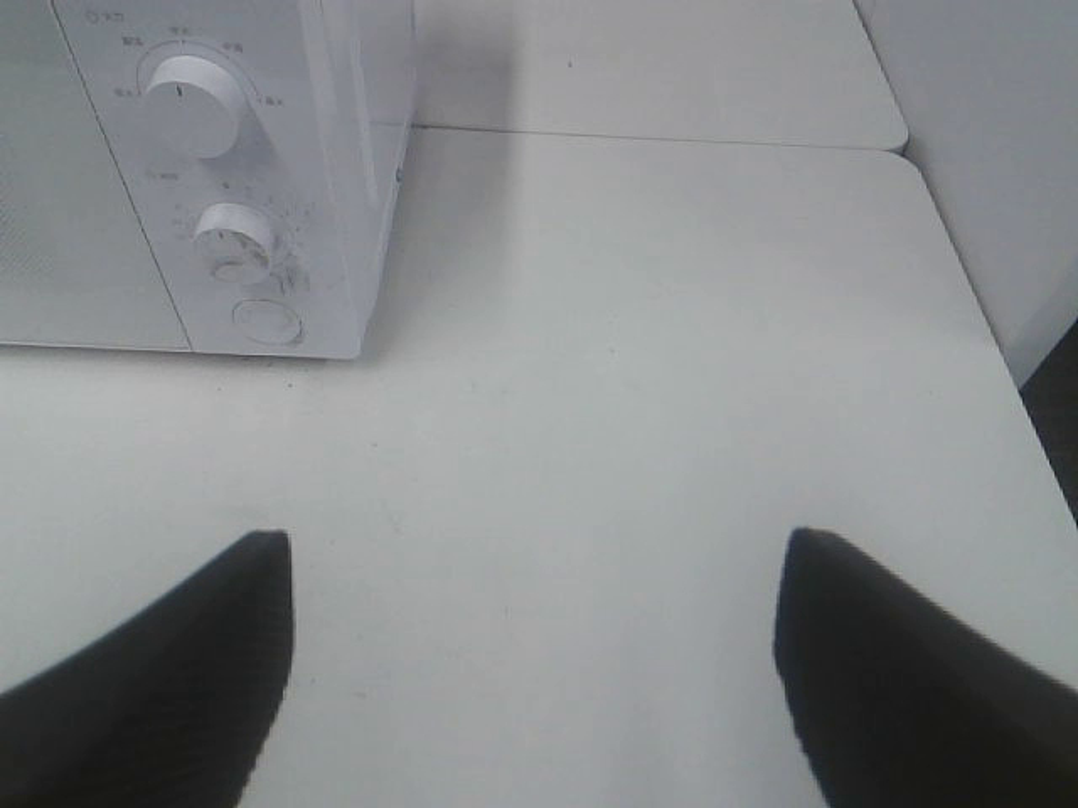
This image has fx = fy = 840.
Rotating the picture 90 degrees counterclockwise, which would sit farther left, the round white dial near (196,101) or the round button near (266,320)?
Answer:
the round white dial
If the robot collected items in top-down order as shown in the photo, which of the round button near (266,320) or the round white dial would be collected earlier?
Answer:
the round white dial
